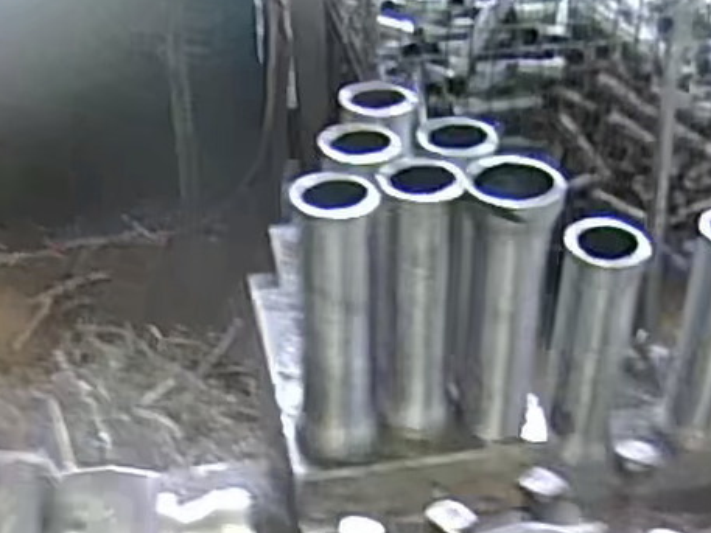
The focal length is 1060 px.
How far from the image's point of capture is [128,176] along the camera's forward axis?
2.598 meters

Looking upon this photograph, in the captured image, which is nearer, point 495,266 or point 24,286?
point 495,266

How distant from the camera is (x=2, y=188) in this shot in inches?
100.29

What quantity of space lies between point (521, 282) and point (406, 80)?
1.547m

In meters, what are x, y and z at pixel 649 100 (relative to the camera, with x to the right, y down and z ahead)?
(0.608, -0.343, 2.212)

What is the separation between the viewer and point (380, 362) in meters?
0.704

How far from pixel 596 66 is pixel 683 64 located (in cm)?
21.1

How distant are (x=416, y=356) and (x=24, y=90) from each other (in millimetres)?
2054

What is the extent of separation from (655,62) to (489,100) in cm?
34.9

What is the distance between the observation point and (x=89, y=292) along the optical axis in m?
2.325

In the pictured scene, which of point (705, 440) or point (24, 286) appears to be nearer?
point (705, 440)

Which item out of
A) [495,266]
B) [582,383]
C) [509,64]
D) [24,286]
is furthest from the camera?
[24,286]

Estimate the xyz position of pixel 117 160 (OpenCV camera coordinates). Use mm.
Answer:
(-583, -258, 2594)

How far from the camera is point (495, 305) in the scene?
678 millimetres

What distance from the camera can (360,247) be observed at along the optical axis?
2.096 ft

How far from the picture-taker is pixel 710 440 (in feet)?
2.595

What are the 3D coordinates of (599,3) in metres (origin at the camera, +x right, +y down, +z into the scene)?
(0.495, -0.532, 2.175)

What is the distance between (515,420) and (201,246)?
1808 millimetres

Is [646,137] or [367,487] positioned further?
[646,137]

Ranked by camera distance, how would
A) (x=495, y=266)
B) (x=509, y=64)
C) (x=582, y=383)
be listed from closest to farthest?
(x=495, y=266) → (x=582, y=383) → (x=509, y=64)

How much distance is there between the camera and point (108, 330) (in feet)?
7.018

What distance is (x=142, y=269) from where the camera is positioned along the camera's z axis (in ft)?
7.660

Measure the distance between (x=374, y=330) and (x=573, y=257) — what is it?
138 mm
